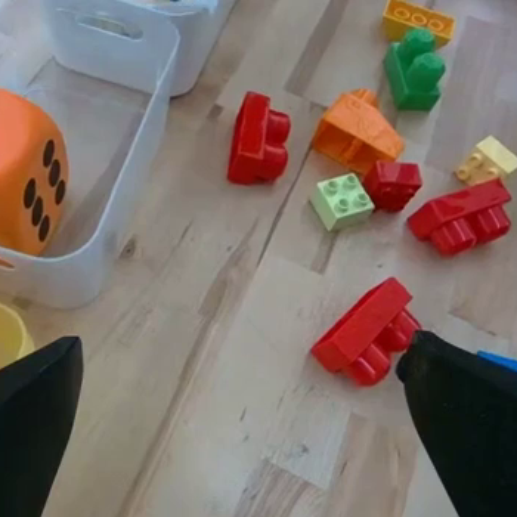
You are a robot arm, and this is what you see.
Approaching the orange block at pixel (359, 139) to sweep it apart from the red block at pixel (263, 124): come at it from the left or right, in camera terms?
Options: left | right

left

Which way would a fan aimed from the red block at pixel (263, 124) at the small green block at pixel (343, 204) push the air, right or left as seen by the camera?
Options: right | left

right

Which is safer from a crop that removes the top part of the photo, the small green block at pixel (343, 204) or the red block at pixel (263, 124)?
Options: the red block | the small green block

the small green block

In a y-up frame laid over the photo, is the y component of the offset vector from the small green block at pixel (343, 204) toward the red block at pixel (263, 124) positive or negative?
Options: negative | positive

positive

